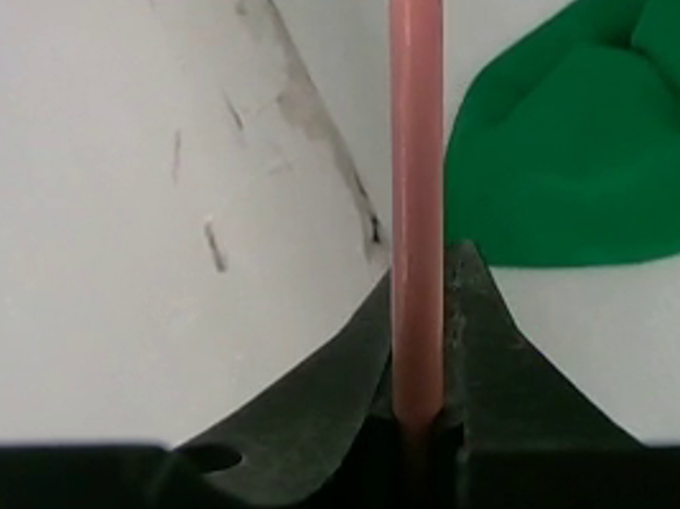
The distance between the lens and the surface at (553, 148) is 27.8 cm.
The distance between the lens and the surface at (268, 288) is 34.5 cm.
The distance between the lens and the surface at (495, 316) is 11.2 cm.
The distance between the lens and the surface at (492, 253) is 30.4 cm.
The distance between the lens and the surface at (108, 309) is 37.1 cm.
